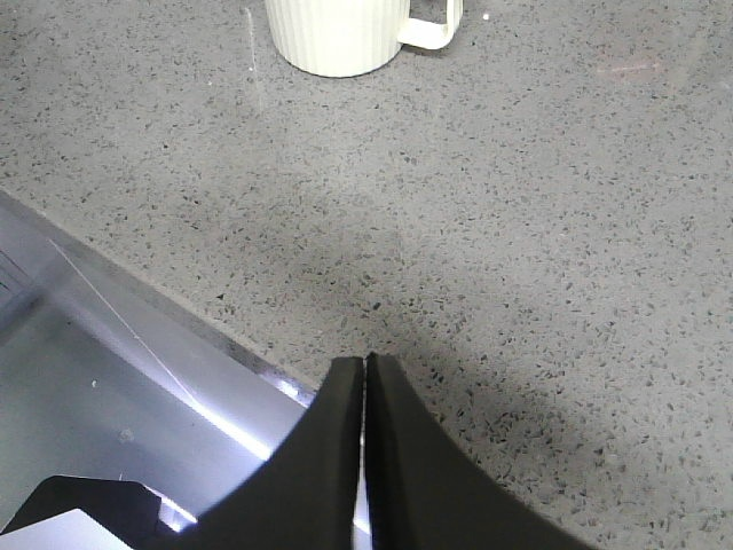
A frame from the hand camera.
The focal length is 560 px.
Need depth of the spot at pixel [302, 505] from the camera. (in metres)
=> 0.064 m from the camera.
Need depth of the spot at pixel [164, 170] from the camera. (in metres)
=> 0.274 m from the camera.
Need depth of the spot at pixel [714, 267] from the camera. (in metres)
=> 0.245 m from the camera.
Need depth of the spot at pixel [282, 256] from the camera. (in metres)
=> 0.250 m from the camera.
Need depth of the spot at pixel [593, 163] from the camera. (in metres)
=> 0.275 m from the camera.
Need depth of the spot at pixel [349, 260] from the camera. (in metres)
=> 0.248 m from the camera.
